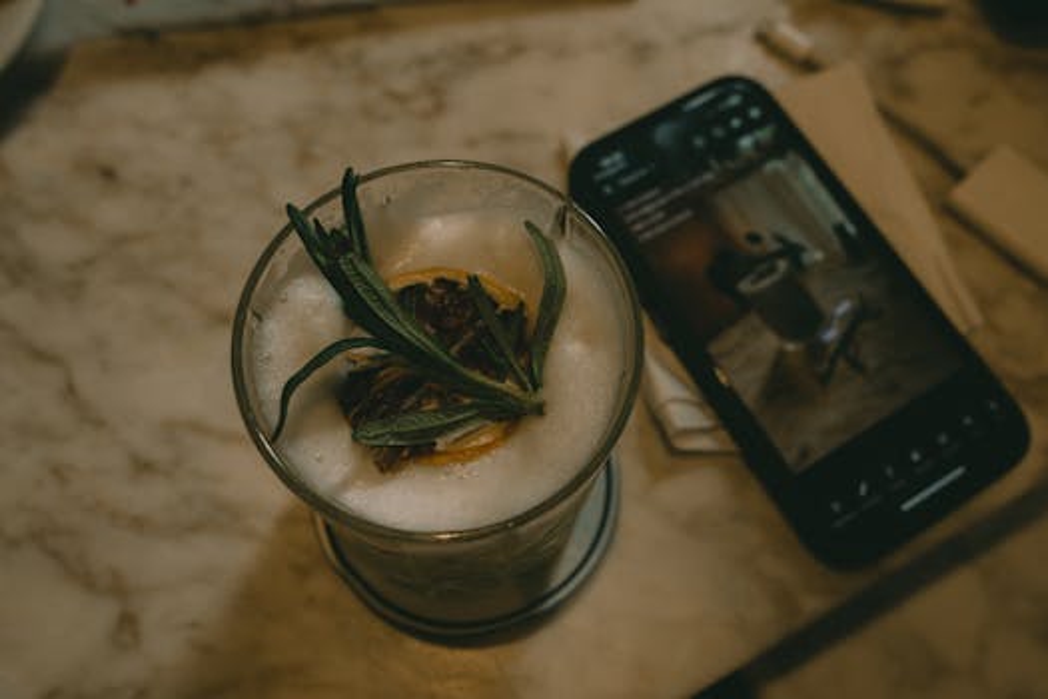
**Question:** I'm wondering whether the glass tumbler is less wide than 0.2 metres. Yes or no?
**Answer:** yes

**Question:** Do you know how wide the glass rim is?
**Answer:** about 0.081 metres

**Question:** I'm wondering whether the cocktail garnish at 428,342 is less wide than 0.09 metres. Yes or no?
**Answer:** yes

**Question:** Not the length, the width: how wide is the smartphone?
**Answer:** about 0.064 metres

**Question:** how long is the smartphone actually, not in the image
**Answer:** about 0.136 metres

